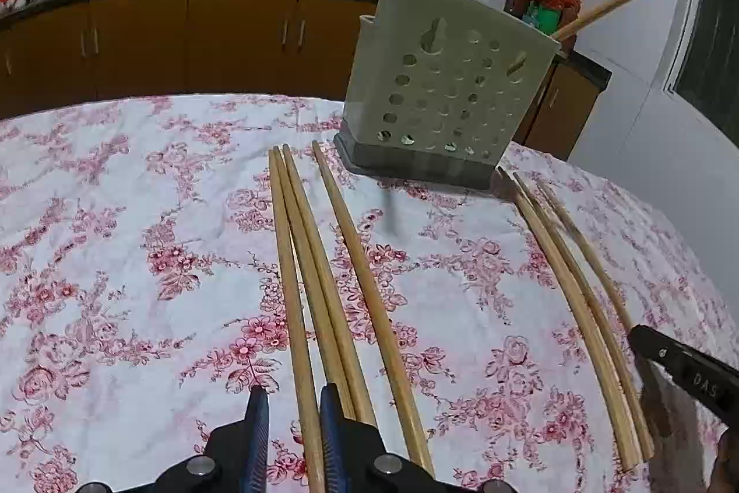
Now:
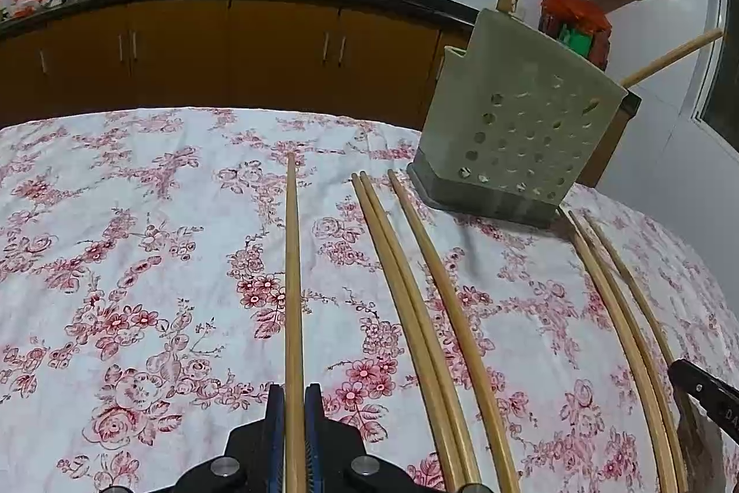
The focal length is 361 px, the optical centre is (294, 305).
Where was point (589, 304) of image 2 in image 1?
[529, 261]
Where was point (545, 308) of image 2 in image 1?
[472, 265]
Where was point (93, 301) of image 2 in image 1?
[27, 279]
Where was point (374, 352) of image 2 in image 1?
[271, 309]
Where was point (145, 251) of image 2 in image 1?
[73, 233]
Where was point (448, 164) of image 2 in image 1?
[365, 128]
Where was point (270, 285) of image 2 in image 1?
[178, 252]
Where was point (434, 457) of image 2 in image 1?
hidden
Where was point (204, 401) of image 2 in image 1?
[109, 358]
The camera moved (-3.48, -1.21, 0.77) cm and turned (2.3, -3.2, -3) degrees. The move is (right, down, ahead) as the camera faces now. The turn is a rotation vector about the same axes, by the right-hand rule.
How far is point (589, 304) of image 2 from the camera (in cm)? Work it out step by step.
Match in image 1: (529, 261)
Lens distortion: too large to triangulate
Depth by eye ~ 18.9 cm
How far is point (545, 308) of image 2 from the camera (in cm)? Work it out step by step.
Match in image 1: (472, 265)
Lens distortion: too large to triangulate
Depth by eye ~ 17.8 cm
